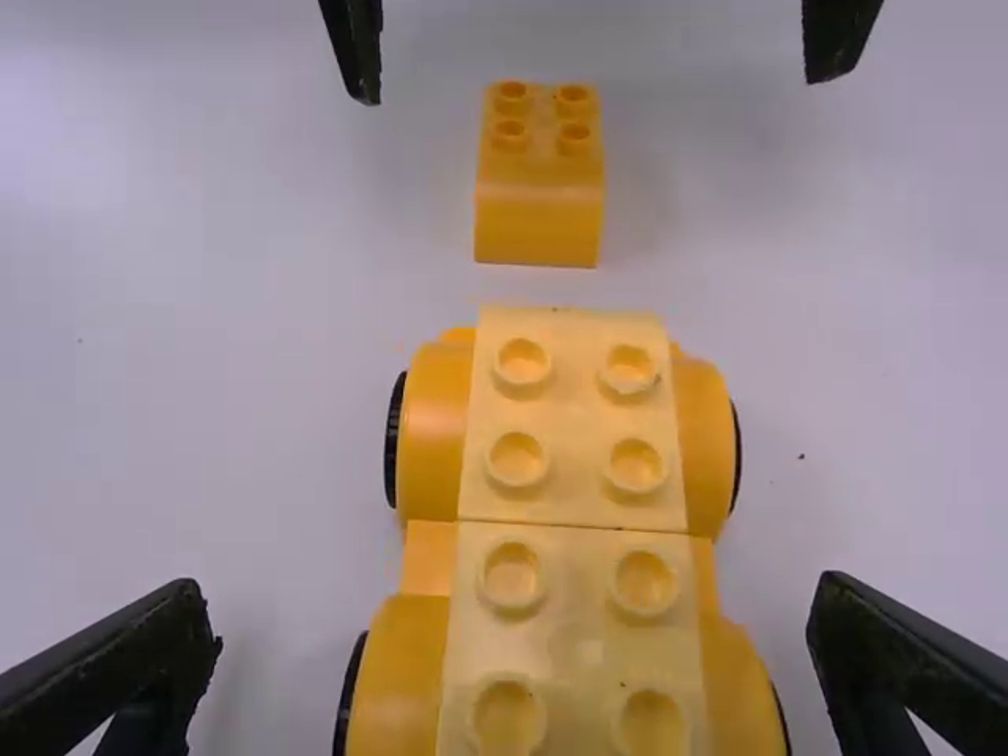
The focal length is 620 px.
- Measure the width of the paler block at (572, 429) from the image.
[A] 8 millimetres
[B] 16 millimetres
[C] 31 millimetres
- C
